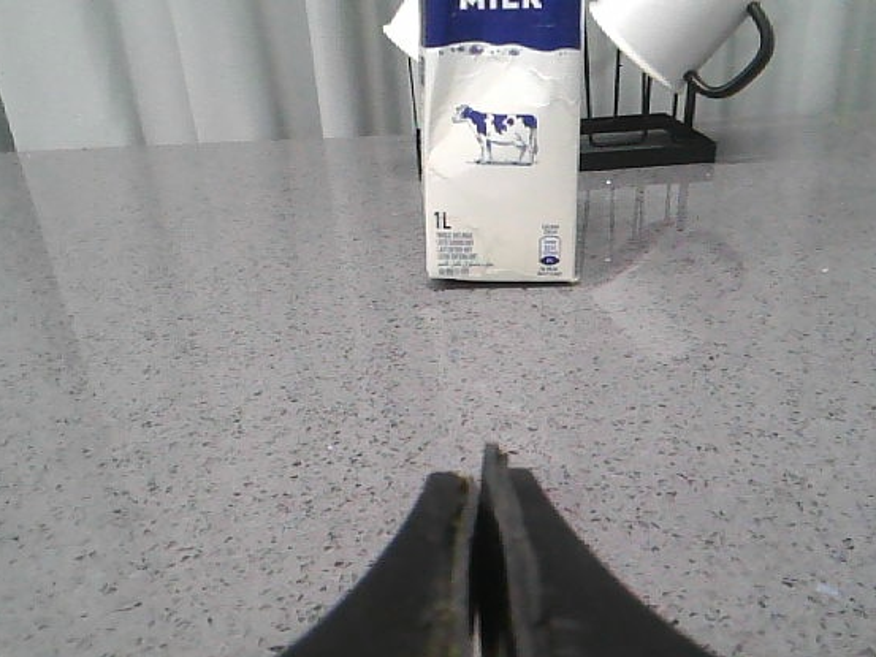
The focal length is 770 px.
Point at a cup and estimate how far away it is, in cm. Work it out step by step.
Location: (669, 38)
Endpoints: (620, 49), (773, 49)
Apparent span = 773 - 620 = 153 px
Actual span ≈ 10.2 cm
Distance = focal length * actual span / apparent span = 770 * 10.2 / 153 = 51.3 cm
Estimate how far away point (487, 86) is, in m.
0.347
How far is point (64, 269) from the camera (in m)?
0.446
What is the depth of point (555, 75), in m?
0.341
